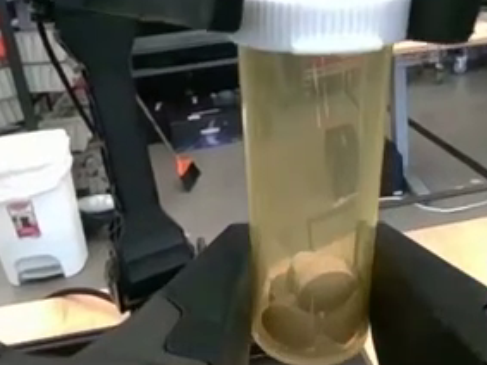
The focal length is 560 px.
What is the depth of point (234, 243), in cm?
9.3
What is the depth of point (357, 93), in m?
0.080
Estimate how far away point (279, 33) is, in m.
0.076
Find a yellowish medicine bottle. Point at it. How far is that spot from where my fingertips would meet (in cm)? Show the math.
Where the fingertips would meet: pixel (304, 244), depth ~ 10.9 cm
Yellowish medicine bottle: pixel (317, 164), depth ~ 8.4 cm
Forward = object depth - fingertip depth = 8.4 - 10.9 = -2.5 cm
Right of the fingertips ~ 0.0 cm
Down from the fingertips ~ -1.6 cm
Straight-line distance = sqrt(forward**2 + right**2 + down**2) = sqrt((-2.5)**2 + 0.0**2 + (-1.6)**2) = 3.0 cm
